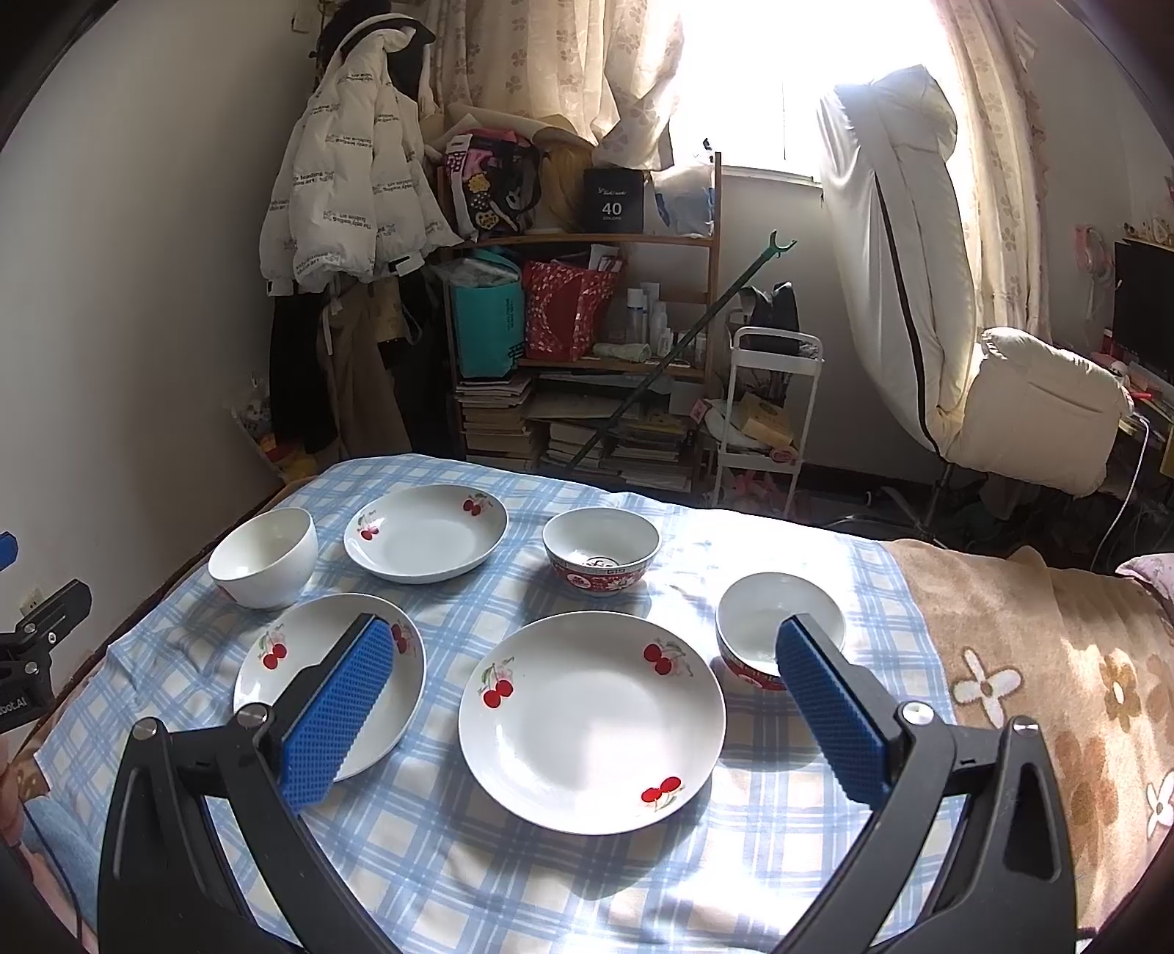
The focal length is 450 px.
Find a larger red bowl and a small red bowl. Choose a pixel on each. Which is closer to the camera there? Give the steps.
Larger red bowl: at (600, 547), depth: about 47.3 cm
Small red bowl: at (763, 624), depth: about 36.4 cm
Depths: 36.4 < 47.3
Closer: small red bowl
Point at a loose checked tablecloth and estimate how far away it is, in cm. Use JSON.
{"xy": [469, 865], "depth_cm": 20.3}
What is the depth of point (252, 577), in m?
0.33
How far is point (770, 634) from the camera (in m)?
0.36
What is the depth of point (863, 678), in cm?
7.2
